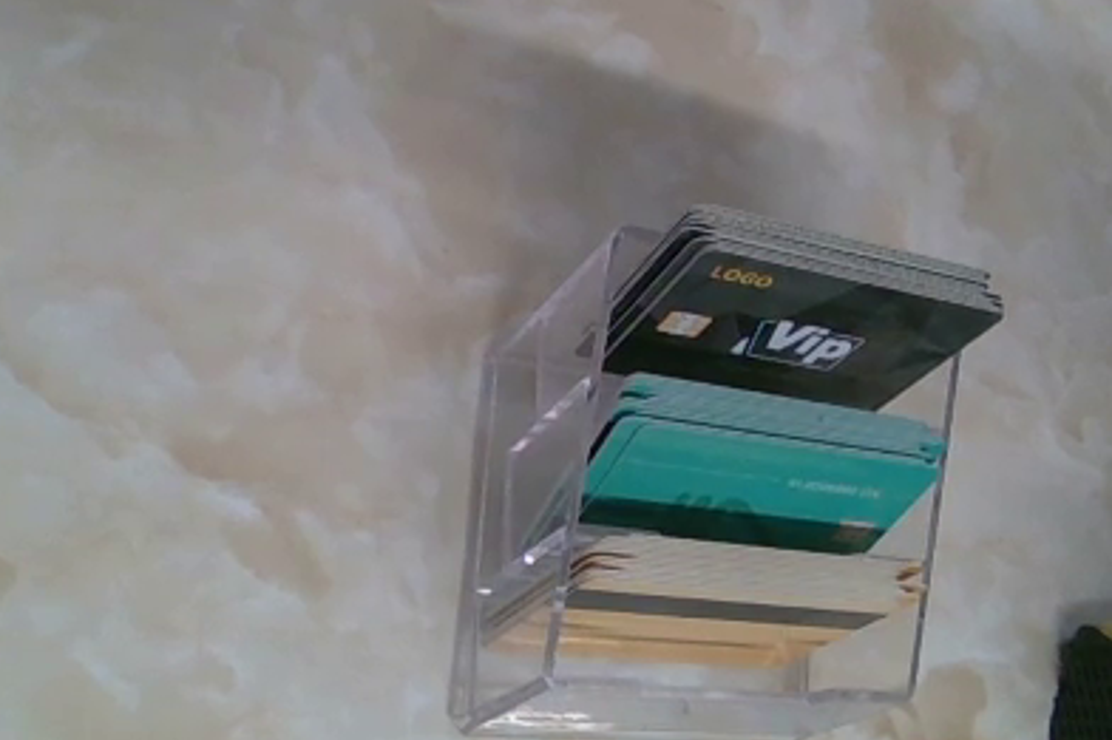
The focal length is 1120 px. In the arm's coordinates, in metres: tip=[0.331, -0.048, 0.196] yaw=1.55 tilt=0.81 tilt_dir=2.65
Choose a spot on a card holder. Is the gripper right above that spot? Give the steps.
Card holder: at (651, 625)
Spot straight below the gripper: (164, 589)
Offset right in the picture ≈ 0.106 m
Offset up in the picture ≈ -0.008 m
Picture right, in the arm's axes = (cos(yaw), sin(yaw)) = (cos(1.55), sin(1.55)) = (0.021, 1.000)
Picture up, in the arm's axes = (-sin(yaw), cos(yaw)) = (-1.000, 0.021)
Move = offset right × picture right + offset up × picture up = 0.106 × (0.021, 1.000) + (-0.008) × (-1.000, 0.021) = (0.010, 0.106) m
Target = tip + move = (0.331, -0.048) + (0.010, 0.106) = (0.341, 0.058) m
Distance to move = √(0.010² + 0.106²) = 0.106 m
Lined up (within 0.02 m)? 0.106 ≥ 0.02, so no
